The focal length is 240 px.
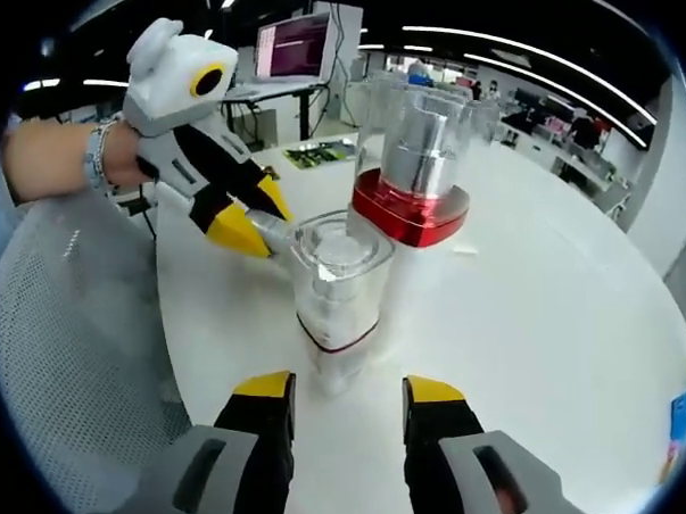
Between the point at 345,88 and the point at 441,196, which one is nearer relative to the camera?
the point at 441,196

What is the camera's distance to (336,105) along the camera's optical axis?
333.0 centimetres

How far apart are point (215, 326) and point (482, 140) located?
104.2 cm

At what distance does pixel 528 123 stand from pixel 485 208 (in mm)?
2486

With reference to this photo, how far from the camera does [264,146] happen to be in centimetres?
193.0

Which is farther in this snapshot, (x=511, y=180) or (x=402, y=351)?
(x=511, y=180)

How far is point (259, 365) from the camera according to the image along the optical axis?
156 mm

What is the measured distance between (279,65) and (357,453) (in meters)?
0.924

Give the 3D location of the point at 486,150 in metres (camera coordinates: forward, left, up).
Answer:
(0.639, -0.468, 0.358)

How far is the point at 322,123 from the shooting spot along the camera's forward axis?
3294 mm

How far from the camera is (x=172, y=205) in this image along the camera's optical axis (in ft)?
0.414

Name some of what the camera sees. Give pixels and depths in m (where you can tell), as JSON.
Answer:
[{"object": "tall bottle", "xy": [410, 209], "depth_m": 0.073}, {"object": "smaller bottle", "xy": [333, 295]}]

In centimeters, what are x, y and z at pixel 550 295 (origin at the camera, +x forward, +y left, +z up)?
(21.1, -25.2, -4.3)

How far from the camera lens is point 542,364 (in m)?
0.149

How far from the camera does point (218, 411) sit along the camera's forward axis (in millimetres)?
126

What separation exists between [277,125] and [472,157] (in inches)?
64.53

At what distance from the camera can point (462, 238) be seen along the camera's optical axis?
27.1 centimetres

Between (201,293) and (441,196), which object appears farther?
(201,293)
